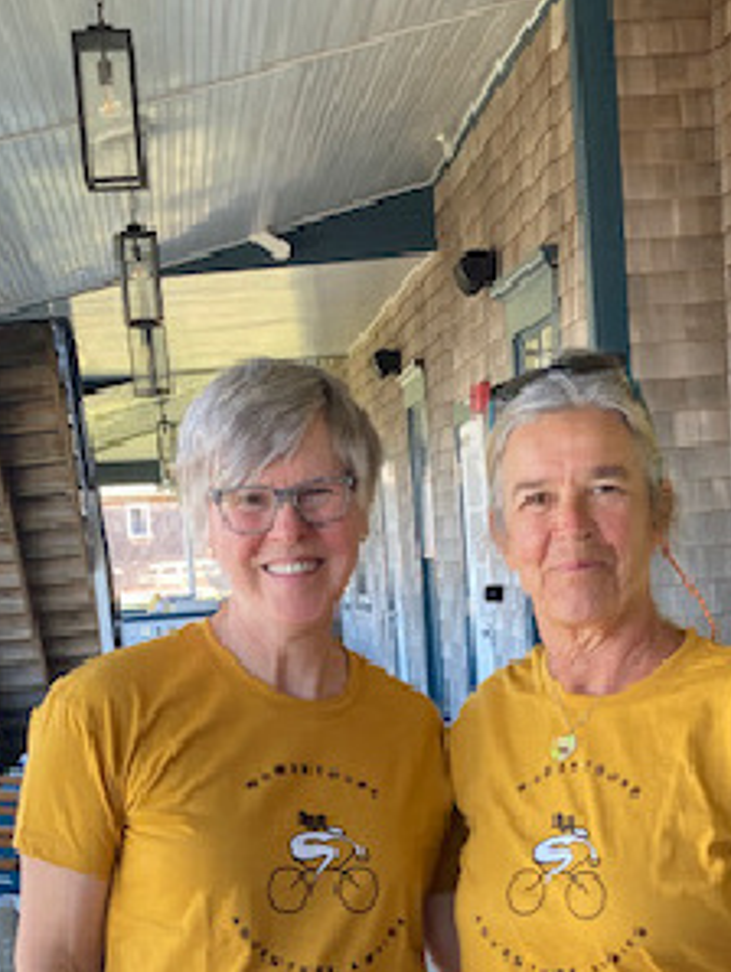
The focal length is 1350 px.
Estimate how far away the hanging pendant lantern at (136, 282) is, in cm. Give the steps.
Endpoints: (134, 224), (145, 326)
Real size ≈ 32.7 cm
Size in pixels = √((145 - 134)² + (326 - 224)²) = 103 px
Distance from the camera = focal length · real size / size in pixels = 1350 · 32.7 / 103 = 428.6 cm
